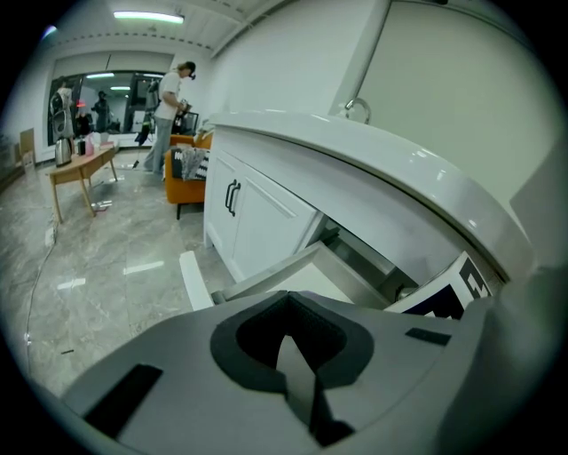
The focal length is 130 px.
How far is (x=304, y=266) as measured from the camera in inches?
11.25

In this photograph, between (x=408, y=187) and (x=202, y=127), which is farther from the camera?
(x=202, y=127)

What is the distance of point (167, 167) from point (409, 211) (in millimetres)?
1153

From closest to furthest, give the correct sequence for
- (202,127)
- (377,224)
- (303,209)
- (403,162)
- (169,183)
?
(403,162) < (377,224) < (303,209) < (169,183) < (202,127)

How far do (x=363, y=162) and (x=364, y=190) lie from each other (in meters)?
0.05

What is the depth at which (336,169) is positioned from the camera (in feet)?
0.64

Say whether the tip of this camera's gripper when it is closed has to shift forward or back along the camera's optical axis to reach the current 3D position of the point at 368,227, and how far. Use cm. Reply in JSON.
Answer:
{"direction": "forward", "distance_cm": 6.8}

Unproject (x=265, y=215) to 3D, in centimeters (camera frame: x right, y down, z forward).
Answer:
(-5.3, -2.6, 33.1)

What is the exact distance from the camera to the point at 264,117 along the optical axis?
0.23 metres

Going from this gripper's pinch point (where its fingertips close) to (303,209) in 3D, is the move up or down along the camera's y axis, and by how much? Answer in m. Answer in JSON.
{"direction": "up", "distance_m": 0.085}

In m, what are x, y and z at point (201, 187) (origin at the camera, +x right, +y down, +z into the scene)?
(-0.644, -0.288, 0.896)

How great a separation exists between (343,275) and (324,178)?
7.43 inches

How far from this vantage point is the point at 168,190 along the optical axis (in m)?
0.75

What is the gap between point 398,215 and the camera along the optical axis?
0.15 m

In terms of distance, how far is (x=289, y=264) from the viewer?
21.9cm

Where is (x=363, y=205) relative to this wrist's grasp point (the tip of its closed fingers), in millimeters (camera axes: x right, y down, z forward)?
(103, -83, 68)

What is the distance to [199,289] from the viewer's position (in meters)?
0.10

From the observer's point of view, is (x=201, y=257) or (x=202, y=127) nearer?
(x=201, y=257)

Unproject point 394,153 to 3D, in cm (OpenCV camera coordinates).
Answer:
(11.6, -7.8, 11.1)

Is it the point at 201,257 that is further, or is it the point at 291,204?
the point at 201,257

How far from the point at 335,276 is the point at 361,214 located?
15.0 cm

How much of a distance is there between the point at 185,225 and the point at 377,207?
1.17 metres

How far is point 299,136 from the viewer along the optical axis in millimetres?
187

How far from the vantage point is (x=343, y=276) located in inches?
9.82

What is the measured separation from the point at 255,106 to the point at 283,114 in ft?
3.97

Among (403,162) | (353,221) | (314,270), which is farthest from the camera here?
(314,270)

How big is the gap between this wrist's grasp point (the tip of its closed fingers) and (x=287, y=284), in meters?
0.15
